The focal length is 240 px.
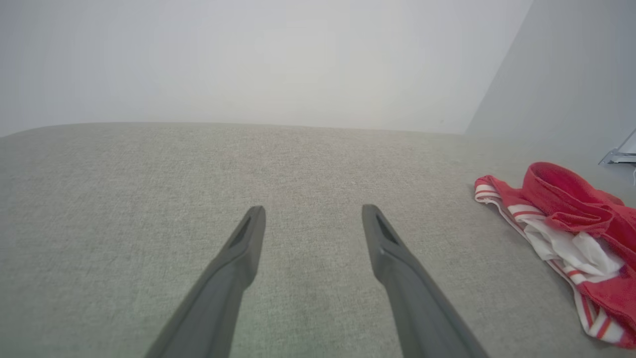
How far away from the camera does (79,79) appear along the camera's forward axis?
1.460ft

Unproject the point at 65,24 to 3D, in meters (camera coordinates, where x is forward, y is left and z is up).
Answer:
(0.395, 0.424, 0.251)

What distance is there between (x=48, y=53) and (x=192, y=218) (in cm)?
48.8

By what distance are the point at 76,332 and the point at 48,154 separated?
24.5 centimetres

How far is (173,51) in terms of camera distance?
459 mm

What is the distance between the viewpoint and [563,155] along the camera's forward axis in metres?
0.431

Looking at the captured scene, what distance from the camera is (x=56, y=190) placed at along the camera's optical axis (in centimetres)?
22.2

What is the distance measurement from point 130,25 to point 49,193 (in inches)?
13.88

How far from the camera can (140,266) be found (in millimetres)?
170

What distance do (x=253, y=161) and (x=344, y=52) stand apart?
37.7 cm

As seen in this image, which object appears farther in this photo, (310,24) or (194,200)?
(310,24)

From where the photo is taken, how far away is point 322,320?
6.08 inches

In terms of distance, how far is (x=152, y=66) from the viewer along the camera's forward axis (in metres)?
0.463

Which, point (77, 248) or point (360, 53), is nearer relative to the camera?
point (77, 248)

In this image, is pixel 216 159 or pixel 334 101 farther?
pixel 334 101

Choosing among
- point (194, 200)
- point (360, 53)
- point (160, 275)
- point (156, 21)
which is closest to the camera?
point (160, 275)

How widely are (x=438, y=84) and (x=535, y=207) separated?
48.2 cm

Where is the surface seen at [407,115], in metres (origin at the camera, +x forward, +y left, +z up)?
(0.662, -0.257, 0.151)

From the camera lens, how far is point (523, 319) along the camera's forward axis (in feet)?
0.559

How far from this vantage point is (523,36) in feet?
1.928

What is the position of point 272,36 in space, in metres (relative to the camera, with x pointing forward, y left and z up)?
(0.483, 0.082, 0.268)

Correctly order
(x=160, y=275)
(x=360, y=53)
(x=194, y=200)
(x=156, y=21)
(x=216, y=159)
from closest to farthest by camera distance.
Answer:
(x=160, y=275) < (x=194, y=200) < (x=216, y=159) < (x=156, y=21) < (x=360, y=53)

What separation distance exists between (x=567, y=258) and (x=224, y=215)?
29.9 cm
